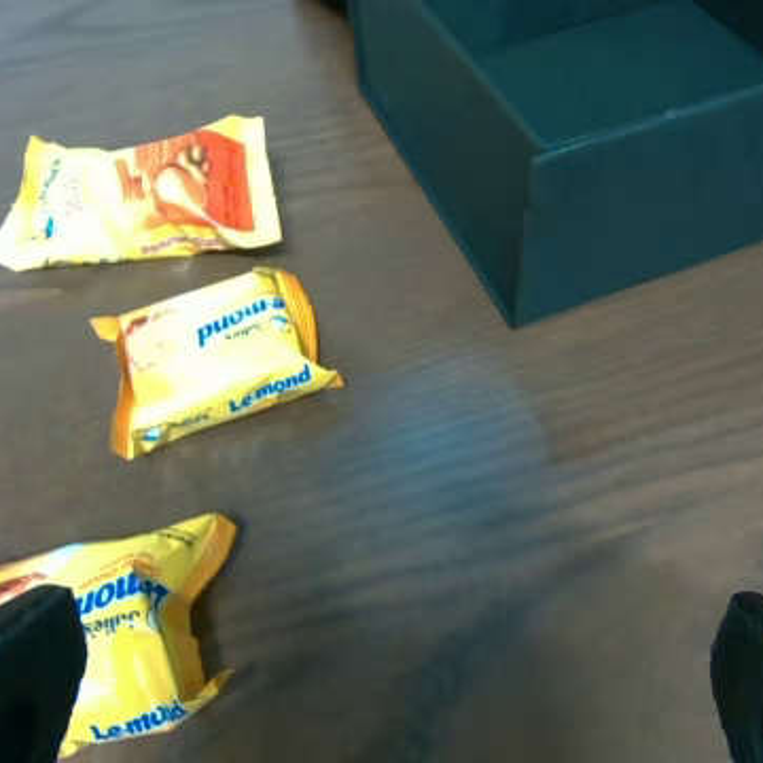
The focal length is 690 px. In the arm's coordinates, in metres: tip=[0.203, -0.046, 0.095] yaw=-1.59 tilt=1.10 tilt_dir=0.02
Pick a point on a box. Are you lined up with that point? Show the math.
Box: pixel (630, 134)
Spot straight below the gripper: (419, 754)
Gap right in the image ≈ 0.069 m
Gap up in the image ≈ 0.151 m
Image right, in the arm's axes = (cos(yaw), sin(yaw)) = (cos(-1.59), sin(-1.59)) = (-0.019, -1.000)
Image up, in the arm's axes = (-sin(yaw), cos(yaw)) = (1.000, -0.019)
Move = gap right * image right + gap up * image up = 0.069 * (-0.019, -1.000) + 0.151 * (1.000, -0.019) = (0.150, -0.072) m
Goal = tip + move = (0.203, -0.046) + (0.150, -0.072) = (0.353, -0.118) m
Length of the move = sqrt(0.150^2 + (-0.072)^2) = 0.166 m
Lined up (within 0.02 m)? 0.166 >= 0.02, so no
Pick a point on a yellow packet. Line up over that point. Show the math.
Yellow packet: pixel (168, 198)
Spot straight below the gripper: (419, 754)
Gap right in the image ≈ -0.098 m
Gap up in the image ≈ 0.198 m
Image right, in the arm's axes = (cos(yaw), sin(yaw)) = (cos(-1.59), sin(-1.59)) = (-0.019, -1.000)
Image up, in the arm's axes = (-sin(yaw), cos(yaw)) = (1.000, -0.019)
Move = gap right * image right + gap up * image up = -0.098 * (-0.019, -1.000) + 0.198 * (1.000, -0.019) = (0.200, 0.094) m
Goal = tip + move = (0.203, -0.046) + (0.200, 0.094) = (0.403, 0.048) m
Length of the move = sqrt(0.200^2 + 0.094^2) = 0.221 m
Lined up before moving (within 0.02 m)? 0.221 >= 0.02, so no
